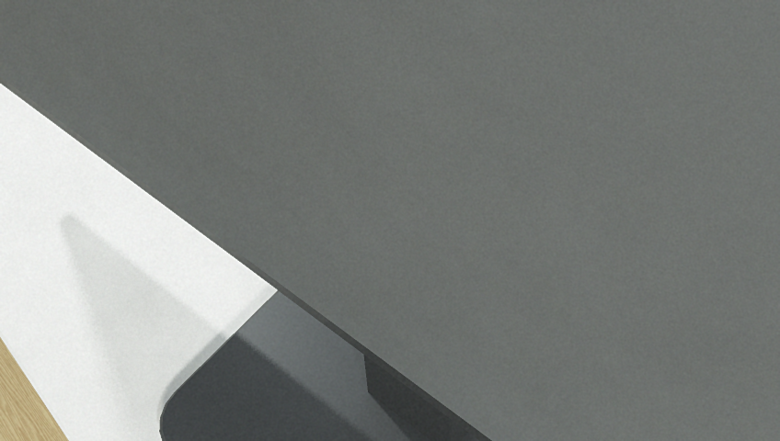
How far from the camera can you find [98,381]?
1.694ft

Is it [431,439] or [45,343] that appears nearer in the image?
[431,439]

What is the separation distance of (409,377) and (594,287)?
0.541 feet

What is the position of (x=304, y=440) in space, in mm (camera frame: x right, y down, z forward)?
(-44, 115, 483)

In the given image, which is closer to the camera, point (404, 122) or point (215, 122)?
point (404, 122)

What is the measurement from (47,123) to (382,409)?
1.017 ft

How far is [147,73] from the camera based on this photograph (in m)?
0.371

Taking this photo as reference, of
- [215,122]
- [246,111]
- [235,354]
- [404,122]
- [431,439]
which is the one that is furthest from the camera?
[235,354]

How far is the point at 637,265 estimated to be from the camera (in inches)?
9.36

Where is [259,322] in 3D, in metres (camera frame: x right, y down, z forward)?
(-0.073, 0.057, 0.524)

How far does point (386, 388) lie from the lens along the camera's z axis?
18.58 inches

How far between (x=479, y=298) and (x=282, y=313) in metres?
0.236

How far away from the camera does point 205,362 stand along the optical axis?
0.511m

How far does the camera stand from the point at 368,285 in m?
0.368

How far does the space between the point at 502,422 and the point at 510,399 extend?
0.025 metres

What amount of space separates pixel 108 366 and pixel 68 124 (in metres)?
0.136

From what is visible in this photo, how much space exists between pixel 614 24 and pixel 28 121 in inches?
20.72

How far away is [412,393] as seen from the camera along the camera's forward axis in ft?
1.481

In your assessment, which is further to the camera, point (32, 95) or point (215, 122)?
point (32, 95)

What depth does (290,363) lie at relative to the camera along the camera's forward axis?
20.02 inches

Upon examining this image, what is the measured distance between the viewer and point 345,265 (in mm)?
369

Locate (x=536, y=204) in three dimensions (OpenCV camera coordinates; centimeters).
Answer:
(3.9, -0.4, 25.0)

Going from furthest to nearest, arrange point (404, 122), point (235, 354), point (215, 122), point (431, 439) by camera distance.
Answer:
point (235, 354) → point (431, 439) → point (215, 122) → point (404, 122)
